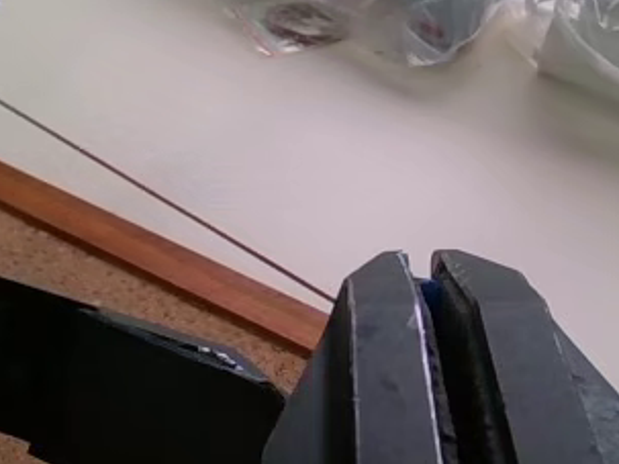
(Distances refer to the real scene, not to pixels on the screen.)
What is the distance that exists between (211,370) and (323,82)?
12.33 inches

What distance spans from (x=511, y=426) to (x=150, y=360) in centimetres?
7.4

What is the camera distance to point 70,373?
13.0 cm

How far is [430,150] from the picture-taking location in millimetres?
381

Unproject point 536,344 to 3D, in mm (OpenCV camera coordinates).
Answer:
(21, 10, 72)

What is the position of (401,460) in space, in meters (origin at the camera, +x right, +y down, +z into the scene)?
(0.007, 0.018, 0.061)

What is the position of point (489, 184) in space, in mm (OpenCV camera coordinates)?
(82, -21, 365)

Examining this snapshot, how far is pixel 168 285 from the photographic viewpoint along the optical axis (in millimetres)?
276

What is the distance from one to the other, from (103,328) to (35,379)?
0.59 inches

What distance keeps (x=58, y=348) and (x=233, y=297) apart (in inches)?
5.64

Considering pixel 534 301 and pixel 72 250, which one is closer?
pixel 534 301

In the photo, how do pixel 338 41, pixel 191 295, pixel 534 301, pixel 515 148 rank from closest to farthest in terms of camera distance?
1. pixel 534 301
2. pixel 191 295
3. pixel 515 148
4. pixel 338 41

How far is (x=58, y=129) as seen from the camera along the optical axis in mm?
357

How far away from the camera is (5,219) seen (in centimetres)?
29.4

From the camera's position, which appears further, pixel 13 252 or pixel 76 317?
pixel 13 252

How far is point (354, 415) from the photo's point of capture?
6.5 centimetres

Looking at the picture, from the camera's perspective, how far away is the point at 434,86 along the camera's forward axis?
0.429 metres

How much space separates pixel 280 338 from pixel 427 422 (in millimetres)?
200

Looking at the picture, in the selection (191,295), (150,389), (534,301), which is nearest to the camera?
(534,301)

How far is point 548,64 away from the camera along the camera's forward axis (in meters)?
0.442

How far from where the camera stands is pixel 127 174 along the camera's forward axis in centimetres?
34.0

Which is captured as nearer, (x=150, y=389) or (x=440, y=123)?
(x=150, y=389)

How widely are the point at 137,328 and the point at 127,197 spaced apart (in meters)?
0.207
